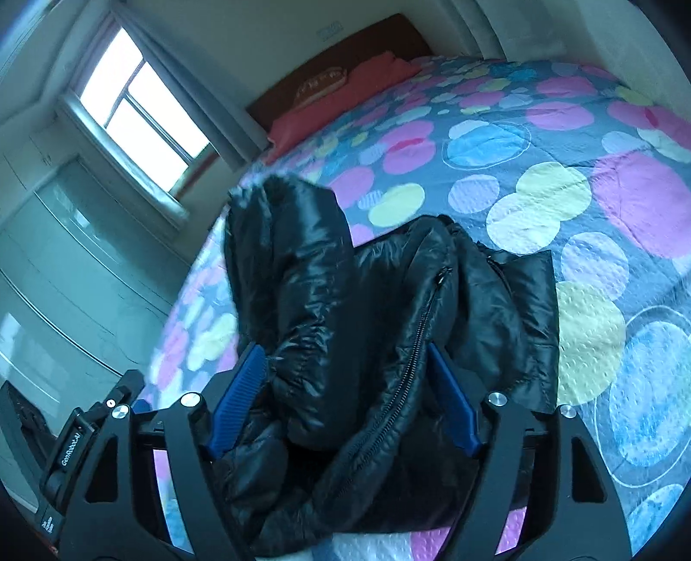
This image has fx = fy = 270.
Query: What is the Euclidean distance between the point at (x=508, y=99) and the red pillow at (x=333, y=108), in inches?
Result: About 38.4 in.
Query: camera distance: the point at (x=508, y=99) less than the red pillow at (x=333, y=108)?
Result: Yep
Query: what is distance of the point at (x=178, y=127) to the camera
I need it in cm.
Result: It's about 163.8 cm away.
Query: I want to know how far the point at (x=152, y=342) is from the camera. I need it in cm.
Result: The camera is 178.6 cm from the point at (x=152, y=342).
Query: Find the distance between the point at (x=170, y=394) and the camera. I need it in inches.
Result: The depth is 17.9 in.
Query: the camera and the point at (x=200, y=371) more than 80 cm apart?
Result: Nope
